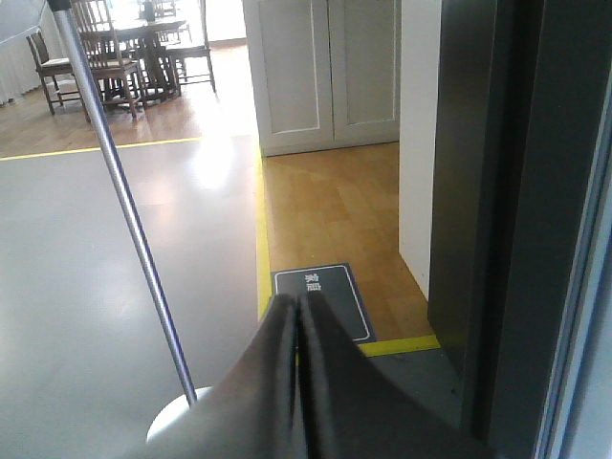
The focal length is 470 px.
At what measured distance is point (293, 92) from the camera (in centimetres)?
265.8

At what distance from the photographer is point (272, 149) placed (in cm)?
281.8

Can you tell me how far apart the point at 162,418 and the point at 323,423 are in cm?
124.7

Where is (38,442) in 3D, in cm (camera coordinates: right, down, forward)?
(-64.4, 59.3, 120.0)

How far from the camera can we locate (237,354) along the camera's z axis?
139.2 cm

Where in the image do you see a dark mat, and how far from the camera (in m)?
(321,299), 0.113 m

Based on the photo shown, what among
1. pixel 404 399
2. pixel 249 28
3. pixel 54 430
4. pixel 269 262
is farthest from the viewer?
pixel 249 28

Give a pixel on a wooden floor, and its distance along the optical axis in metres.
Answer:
(325,191), 2.330 metres

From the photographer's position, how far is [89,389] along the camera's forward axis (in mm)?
1348

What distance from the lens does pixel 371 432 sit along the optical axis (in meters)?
0.062

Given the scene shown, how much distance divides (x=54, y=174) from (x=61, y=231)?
28.65 inches

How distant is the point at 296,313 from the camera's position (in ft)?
0.346

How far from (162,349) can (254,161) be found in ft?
4.762

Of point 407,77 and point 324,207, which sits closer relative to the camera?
point 407,77

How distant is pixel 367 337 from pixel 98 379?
79.8 centimetres

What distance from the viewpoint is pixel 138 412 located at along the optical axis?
1252 millimetres

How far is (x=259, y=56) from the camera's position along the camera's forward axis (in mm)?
2546

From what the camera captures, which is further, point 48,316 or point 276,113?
point 276,113

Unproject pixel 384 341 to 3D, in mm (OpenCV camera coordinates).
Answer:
(271, 394, 1394)
